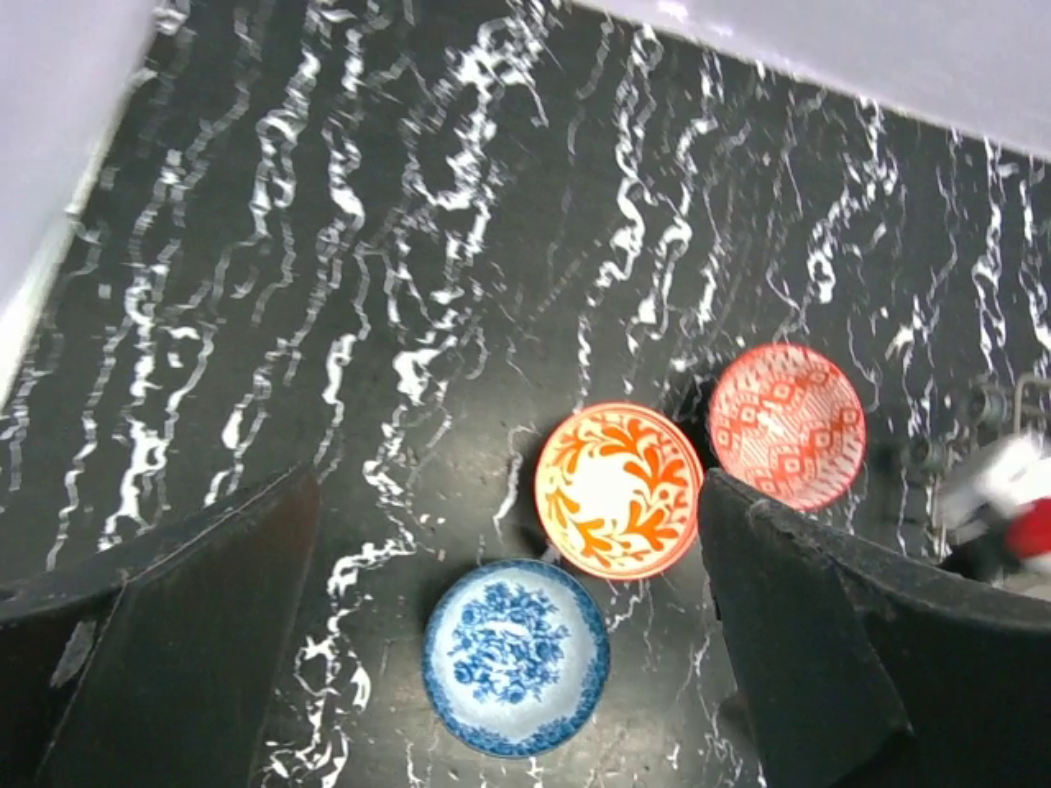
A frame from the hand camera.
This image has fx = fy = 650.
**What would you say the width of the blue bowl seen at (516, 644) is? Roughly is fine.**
approx. 11 cm

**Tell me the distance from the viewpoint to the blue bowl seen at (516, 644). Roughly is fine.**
approx. 44 cm

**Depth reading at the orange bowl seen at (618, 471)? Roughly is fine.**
approx. 46 cm

